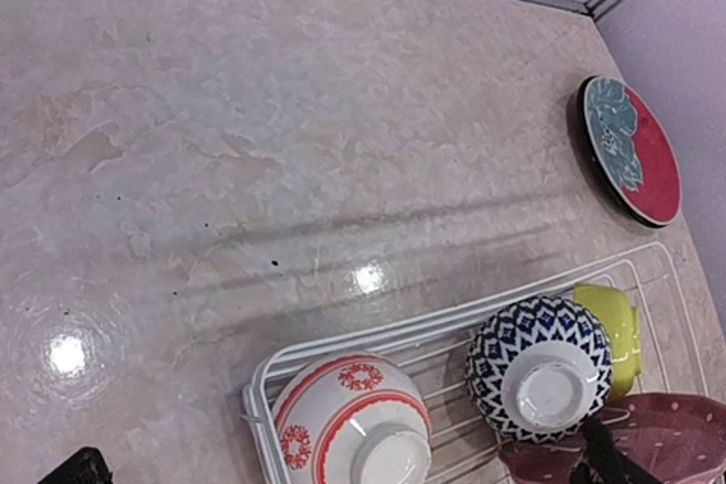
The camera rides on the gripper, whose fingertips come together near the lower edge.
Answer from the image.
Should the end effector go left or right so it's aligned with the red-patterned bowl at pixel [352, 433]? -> right
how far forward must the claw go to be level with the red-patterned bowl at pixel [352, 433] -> 5.3 in
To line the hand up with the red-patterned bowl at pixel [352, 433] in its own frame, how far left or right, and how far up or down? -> 0.4 in right / 5.6 in down
